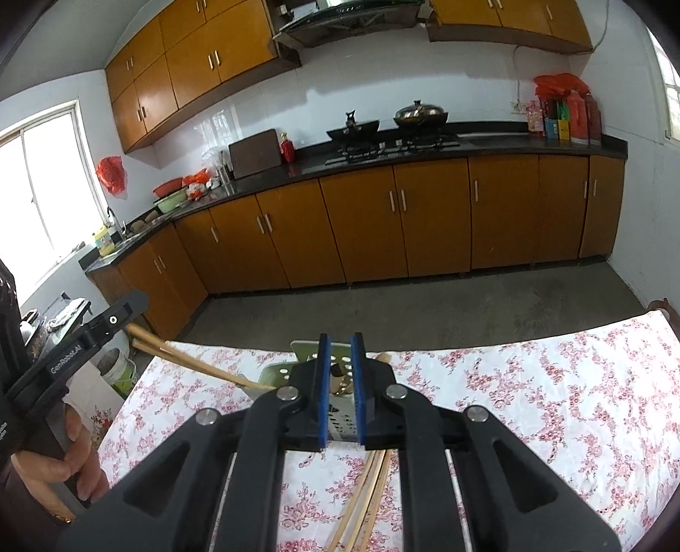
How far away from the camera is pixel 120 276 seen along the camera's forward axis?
1.175 m

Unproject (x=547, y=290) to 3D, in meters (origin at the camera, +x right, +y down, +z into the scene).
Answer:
(1.188, 0.080, 1.171)

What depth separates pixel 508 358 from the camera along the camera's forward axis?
33.7 centimetres

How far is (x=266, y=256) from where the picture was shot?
63.57 inches

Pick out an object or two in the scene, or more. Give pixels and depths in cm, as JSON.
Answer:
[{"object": "perforated metal utensil holder", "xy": [278, 373], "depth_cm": 29.6}]

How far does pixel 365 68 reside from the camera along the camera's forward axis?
51.99 inches

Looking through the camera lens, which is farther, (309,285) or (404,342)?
(309,285)

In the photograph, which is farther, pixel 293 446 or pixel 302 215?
pixel 302 215

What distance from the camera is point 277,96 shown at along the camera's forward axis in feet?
4.987

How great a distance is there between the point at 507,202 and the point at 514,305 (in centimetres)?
54.2

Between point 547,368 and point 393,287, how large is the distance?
127.1 cm

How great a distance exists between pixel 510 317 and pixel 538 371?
1001 millimetres

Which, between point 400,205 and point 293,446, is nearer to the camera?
point 293,446

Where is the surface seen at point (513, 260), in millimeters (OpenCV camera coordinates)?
(1027, -91, 1314)

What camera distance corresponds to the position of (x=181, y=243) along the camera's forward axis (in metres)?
1.669

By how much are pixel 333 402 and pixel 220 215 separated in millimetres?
1547

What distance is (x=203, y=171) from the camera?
6.118 ft

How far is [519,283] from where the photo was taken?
1286mm
